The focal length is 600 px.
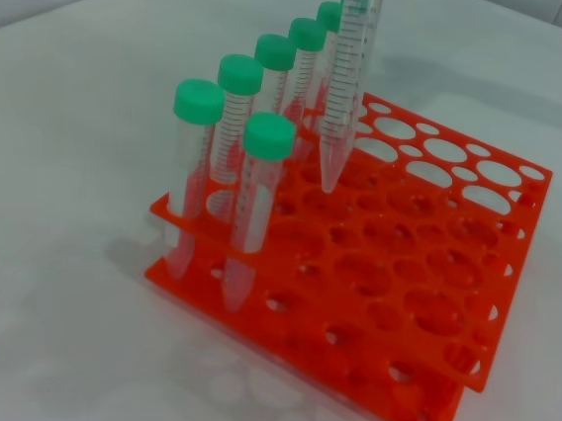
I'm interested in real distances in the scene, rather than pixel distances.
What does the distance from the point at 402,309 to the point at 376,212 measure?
0.079m

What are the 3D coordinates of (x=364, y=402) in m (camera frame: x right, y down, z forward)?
(0.038, 0.088, 0.278)

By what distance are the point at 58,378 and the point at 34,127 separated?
0.637 ft

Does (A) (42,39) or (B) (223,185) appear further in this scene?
(A) (42,39)

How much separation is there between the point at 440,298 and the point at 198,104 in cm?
14.4

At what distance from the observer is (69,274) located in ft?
1.017

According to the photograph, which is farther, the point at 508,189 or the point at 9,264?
the point at 508,189

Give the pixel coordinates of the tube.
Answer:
(344,95)

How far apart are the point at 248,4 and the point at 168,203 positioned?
421mm

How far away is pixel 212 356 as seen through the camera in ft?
0.948

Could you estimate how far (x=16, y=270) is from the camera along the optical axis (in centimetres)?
30.4

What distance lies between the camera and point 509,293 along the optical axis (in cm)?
29.2

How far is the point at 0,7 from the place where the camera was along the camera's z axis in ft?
1.598

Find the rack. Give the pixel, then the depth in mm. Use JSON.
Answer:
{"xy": [419, 293], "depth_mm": 284}

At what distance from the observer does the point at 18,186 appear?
1.151 feet

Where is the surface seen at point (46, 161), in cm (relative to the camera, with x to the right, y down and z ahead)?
(-14.4, -3.0, 37.3)

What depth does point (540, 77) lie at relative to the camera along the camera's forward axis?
0.661 meters

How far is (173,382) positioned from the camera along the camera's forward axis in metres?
0.274
